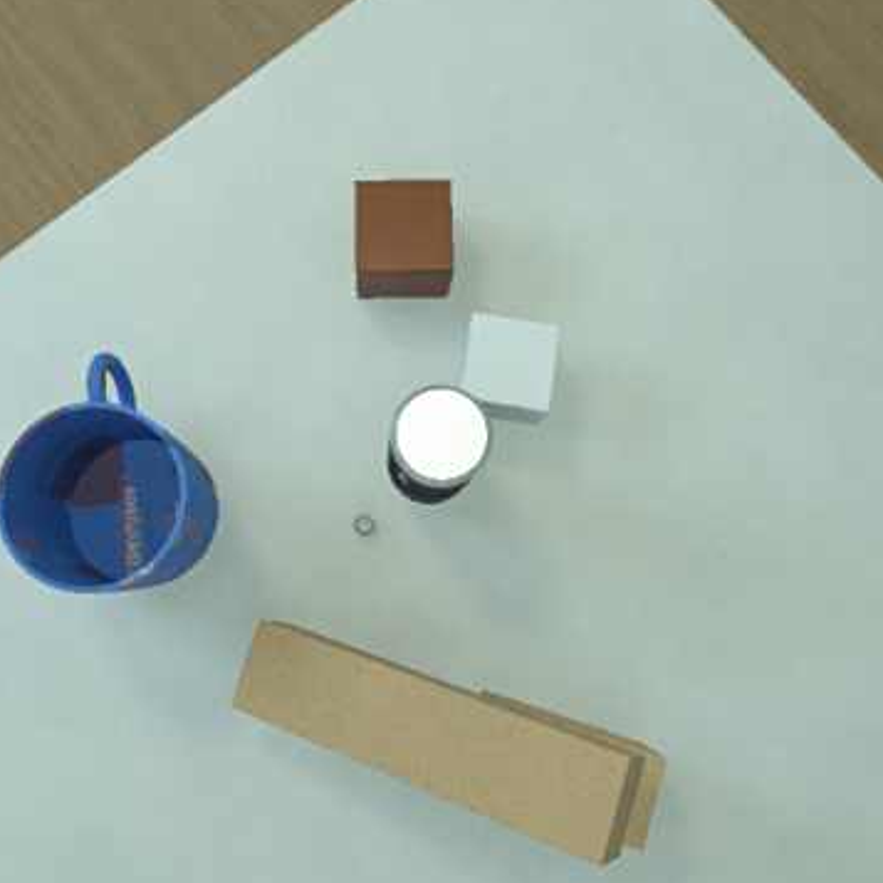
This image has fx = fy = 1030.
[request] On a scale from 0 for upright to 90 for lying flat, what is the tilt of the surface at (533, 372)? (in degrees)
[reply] 90 degrees
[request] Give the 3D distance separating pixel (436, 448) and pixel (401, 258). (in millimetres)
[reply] 146 millimetres
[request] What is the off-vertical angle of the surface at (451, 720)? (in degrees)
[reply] 65 degrees
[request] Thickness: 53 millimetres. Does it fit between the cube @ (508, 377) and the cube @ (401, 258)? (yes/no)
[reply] No
